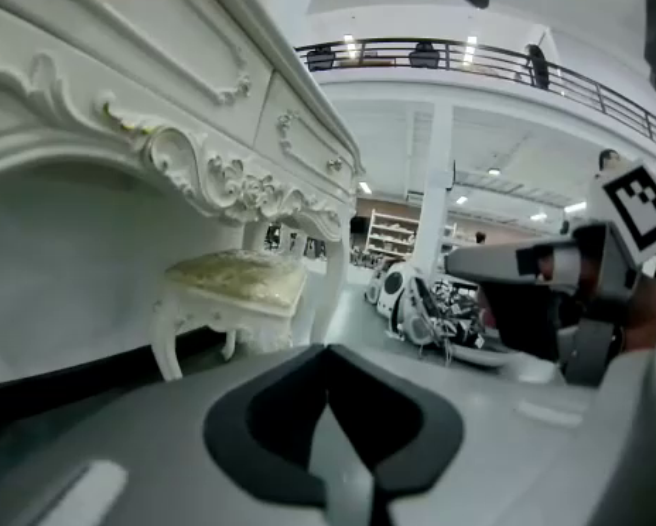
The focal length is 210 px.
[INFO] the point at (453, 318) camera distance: 1.15 m
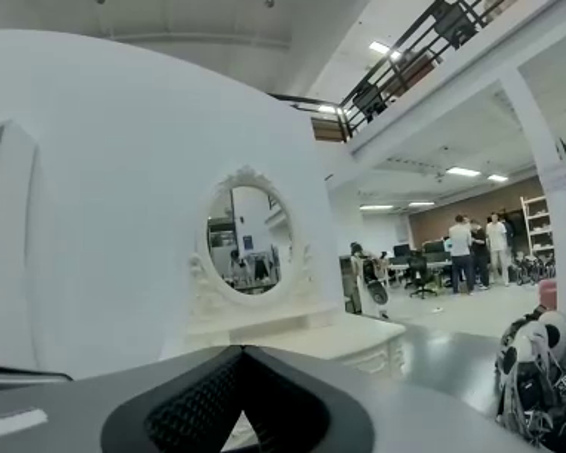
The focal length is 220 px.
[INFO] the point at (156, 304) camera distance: 0.89 m
